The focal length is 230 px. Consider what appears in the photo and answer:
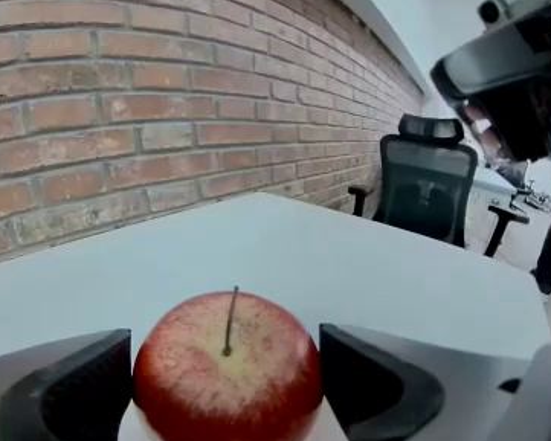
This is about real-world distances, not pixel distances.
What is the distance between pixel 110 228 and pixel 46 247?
0.117 meters

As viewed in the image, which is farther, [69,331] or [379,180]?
[379,180]

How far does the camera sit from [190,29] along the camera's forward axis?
356 mm

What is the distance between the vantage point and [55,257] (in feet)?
0.800

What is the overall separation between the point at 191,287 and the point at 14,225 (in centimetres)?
30.6

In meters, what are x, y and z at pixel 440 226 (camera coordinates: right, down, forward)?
(0.812, 0.026, 1.054)

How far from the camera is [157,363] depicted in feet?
0.239

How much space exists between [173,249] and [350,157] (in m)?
0.915

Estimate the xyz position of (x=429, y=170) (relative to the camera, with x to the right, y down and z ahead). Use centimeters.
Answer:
(77.9, -24.9, 108.2)

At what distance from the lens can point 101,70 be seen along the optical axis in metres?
0.265

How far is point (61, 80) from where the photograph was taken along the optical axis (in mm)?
222

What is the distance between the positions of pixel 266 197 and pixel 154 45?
1.304 ft

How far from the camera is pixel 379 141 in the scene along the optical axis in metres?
1.297

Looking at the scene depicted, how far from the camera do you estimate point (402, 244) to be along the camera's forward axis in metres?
0.340

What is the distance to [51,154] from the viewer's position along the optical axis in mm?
240

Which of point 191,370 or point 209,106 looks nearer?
point 191,370

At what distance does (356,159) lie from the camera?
1076 mm

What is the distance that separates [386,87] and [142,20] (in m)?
1.404

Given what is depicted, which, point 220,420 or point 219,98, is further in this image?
point 219,98

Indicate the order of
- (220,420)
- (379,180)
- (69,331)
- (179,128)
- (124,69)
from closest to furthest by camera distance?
(220,420), (69,331), (124,69), (179,128), (379,180)

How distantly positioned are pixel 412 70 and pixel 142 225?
205.2 cm

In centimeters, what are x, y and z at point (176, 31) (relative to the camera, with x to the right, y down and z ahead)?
(-17.0, -36.3, 33.6)

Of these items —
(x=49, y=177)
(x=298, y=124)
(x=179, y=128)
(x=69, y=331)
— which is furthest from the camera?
(x=298, y=124)
